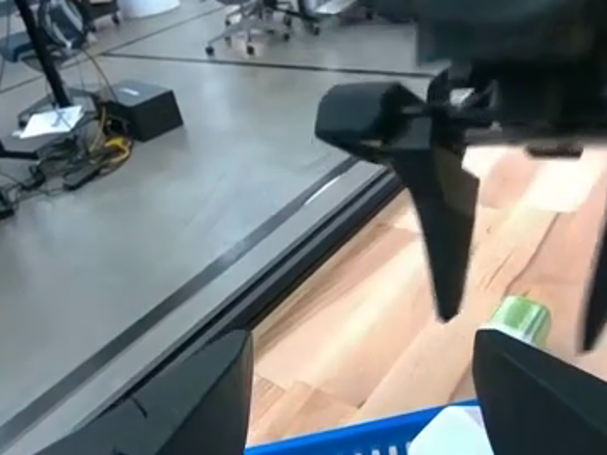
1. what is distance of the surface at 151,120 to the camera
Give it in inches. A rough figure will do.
119 in
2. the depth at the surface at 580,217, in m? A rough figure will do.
0.39 m
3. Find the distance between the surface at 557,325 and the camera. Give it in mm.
310 mm
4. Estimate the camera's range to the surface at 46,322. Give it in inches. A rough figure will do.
72 in
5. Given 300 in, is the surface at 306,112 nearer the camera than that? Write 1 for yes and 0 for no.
1
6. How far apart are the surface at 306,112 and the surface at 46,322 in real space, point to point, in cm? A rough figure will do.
170 cm
